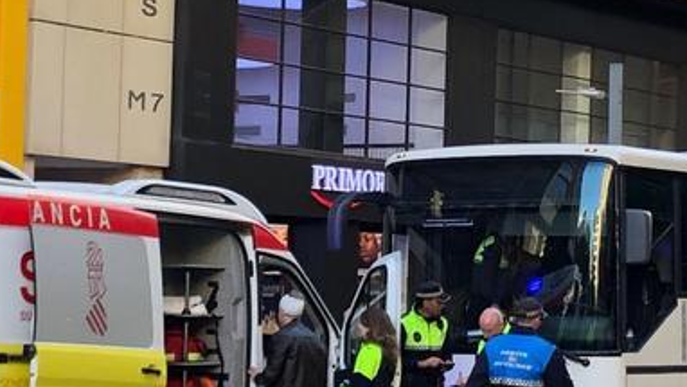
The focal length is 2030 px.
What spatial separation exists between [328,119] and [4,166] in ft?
48.9

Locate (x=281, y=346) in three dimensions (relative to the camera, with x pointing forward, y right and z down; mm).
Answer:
(14737, -448, 1107)

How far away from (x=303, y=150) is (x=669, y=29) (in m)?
10.1

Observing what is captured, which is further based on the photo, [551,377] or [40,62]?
[40,62]

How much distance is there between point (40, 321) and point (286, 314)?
7.83 ft

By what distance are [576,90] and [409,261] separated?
1475cm

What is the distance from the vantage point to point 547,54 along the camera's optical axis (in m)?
32.1

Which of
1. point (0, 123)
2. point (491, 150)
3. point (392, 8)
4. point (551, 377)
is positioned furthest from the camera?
point (392, 8)

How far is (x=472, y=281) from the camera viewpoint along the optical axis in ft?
57.9

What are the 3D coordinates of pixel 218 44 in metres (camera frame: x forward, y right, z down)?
(25.75, -1.57, -1.88)

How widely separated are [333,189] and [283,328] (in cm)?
1279

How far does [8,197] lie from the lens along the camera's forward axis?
12814 millimetres

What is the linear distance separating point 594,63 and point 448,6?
448 centimetres

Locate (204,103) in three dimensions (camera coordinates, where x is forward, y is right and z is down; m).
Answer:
(25.61, -1.75, -1.13)

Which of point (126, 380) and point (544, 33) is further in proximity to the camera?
point (544, 33)

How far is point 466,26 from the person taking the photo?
30068mm

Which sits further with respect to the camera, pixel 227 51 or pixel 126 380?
pixel 227 51

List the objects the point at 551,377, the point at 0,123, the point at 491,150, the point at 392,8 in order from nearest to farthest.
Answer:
the point at 551,377 → the point at 491,150 → the point at 0,123 → the point at 392,8

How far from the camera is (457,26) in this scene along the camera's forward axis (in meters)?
29.9

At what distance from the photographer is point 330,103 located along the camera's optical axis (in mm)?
27919

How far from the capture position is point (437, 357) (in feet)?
52.4

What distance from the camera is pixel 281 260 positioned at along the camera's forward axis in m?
15.4

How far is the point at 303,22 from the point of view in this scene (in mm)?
27318
